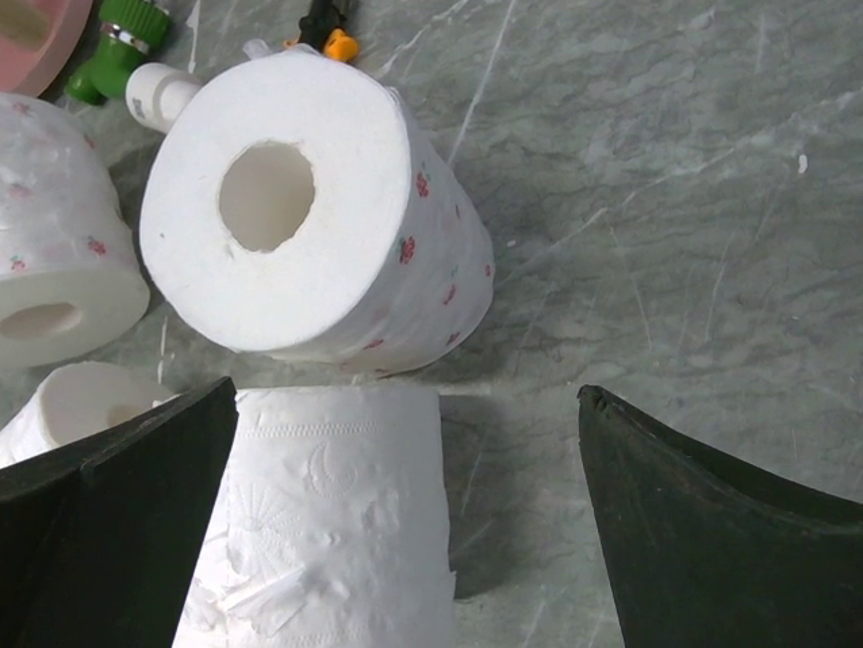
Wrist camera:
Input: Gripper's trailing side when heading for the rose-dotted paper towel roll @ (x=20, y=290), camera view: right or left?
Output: right
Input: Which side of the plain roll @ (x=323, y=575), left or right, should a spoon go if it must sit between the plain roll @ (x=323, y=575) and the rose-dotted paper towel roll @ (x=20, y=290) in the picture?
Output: left
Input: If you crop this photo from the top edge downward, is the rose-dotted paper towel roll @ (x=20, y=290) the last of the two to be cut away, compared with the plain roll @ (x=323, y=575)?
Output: no
